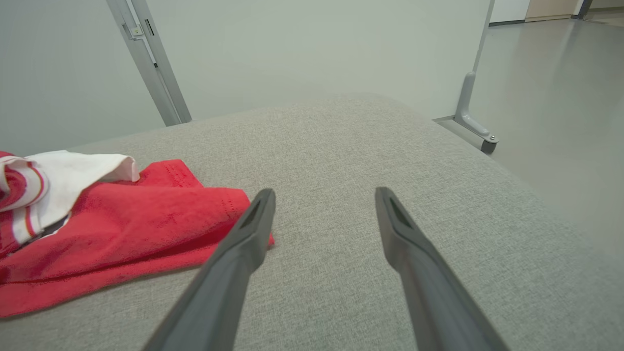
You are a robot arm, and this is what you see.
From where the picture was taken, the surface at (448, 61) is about 86 centimeters away.
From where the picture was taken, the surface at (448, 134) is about 33 centimeters away.
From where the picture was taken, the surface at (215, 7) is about 60 centimeters away.
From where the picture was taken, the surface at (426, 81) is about 88 centimeters away.
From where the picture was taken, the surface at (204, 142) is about 34 centimeters away.
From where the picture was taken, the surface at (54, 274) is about 17 centimeters away.
